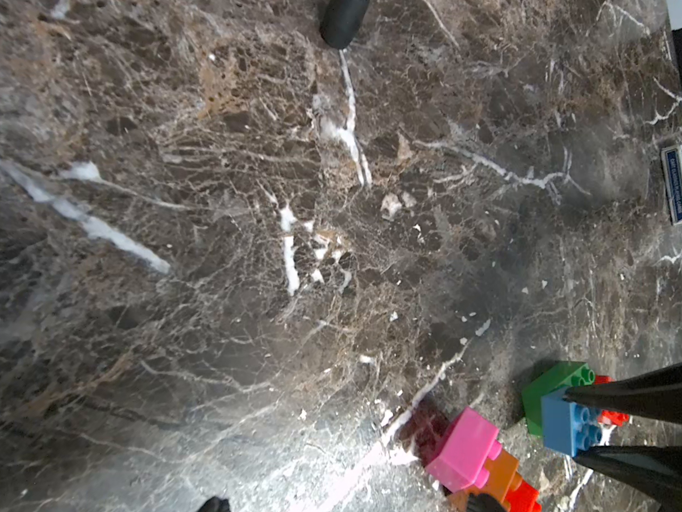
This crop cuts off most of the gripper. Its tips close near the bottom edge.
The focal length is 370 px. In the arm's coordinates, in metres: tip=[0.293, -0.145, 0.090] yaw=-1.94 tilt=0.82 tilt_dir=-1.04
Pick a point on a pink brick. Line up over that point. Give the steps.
Pink brick: at (469, 446)
Spot straight below the gripper: (244, 450)
Offset right in the image ≈ 0.108 m
Offset up in the image ≈ -0.008 m
Image right, in the arm's axes = (cos(yaw), sin(yaw)) = (cos(-1.94), sin(-1.94)) = (-0.361, -0.933)
Image up, in the arm's axes = (-sin(yaw), cos(yaw)) = (0.933, -0.361)
Move = offset right × image right + offset up × image up = 0.108 × (-0.361, -0.933) + (-0.008) × (0.933, -0.361) = (-0.046, -0.098) m
Goal = tip + move = (0.293, -0.145) + (-0.046, -0.098) = (0.247, -0.243) m
Length of the move = √((-0.046)² + (-0.098)²) = 0.108 m
Lined up before the move (within 0.02 m)? 0.108 ≥ 0.02, so no
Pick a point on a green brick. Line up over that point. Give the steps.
Green brick: at (566, 374)
Spot straight below the gripper: (244, 450)
Offset right in the image ≈ 0.235 m
Offset up in the image ≈ 0.022 m
Image right, in the arm's axes = (cos(yaw), sin(yaw)) = (cos(-1.94), sin(-1.94)) = (-0.361, -0.933)
Image up, in the arm's axes = (-sin(yaw), cos(yaw)) = (0.933, -0.361)
Move = offset right × image right + offset up × image up = 0.235 × (-0.361, -0.933) + 0.022 × (0.933, -0.361) = (-0.064, -0.227) m
Goal = tip + move = (0.293, -0.145) + (-0.064, -0.227) = (0.229, -0.372) m
Length of the move = √((-0.064)² + (-0.227)²) = 0.236 m
Lined up before the move (within 0.02 m)? 0.236 ≥ 0.02, so no
